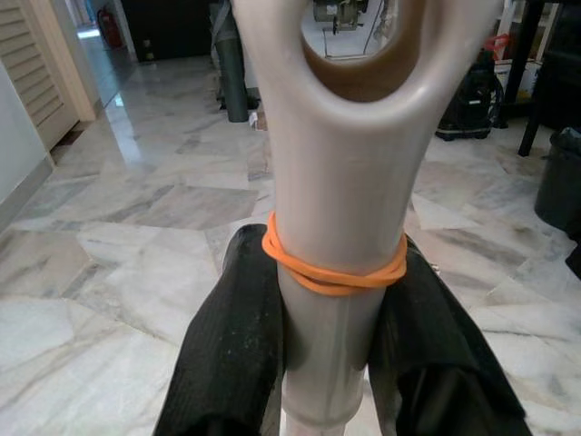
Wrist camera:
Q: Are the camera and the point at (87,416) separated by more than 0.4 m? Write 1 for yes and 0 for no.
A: 1
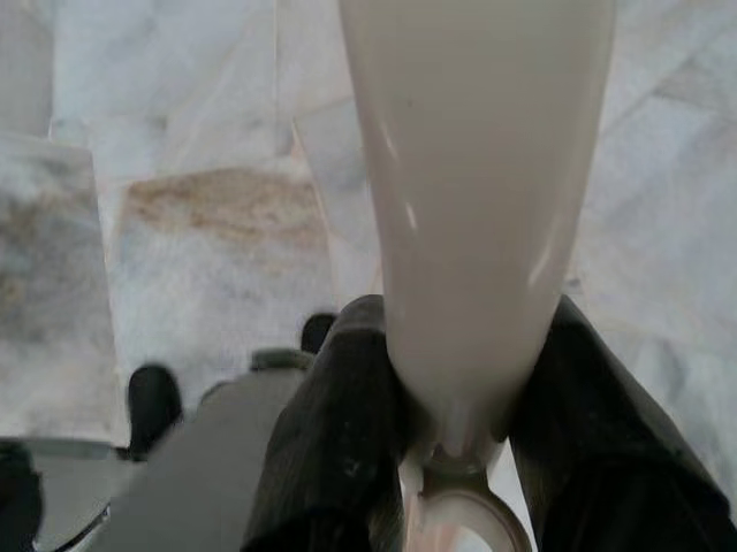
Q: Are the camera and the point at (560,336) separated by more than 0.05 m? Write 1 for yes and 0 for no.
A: 1
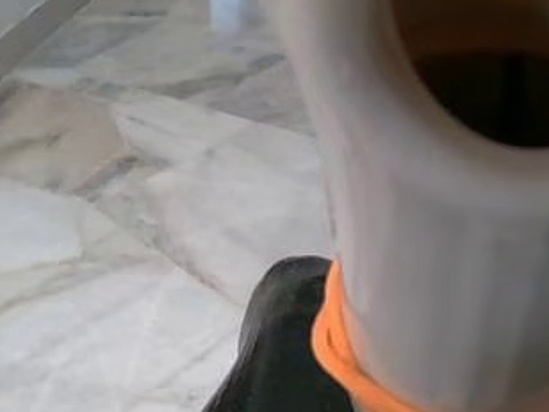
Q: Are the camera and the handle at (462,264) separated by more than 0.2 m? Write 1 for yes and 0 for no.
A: 0
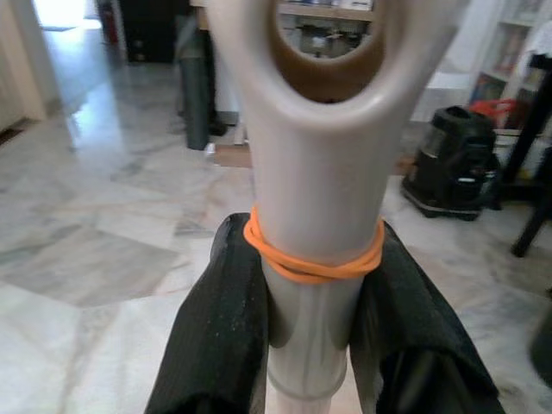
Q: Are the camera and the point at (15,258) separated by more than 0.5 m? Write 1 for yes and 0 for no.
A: 1
